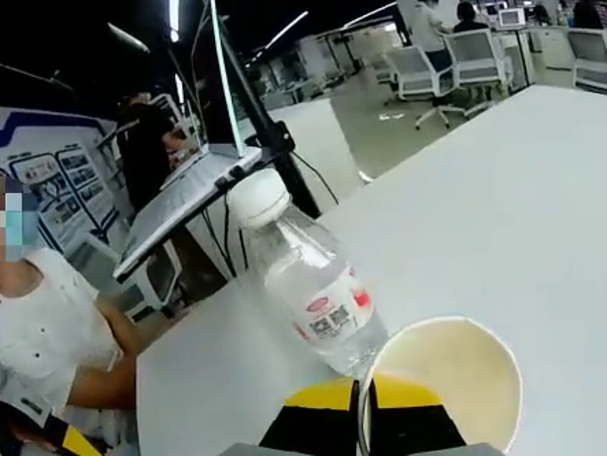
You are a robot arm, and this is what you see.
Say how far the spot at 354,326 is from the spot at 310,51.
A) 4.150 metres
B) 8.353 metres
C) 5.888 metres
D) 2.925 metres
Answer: C)
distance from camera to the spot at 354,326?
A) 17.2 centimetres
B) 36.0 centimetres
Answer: A)
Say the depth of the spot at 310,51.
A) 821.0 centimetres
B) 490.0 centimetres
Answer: B)
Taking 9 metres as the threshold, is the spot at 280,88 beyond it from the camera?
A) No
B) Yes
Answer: A)
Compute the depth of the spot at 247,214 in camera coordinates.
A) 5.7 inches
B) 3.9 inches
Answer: A)
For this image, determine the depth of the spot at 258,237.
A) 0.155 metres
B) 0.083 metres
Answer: A)
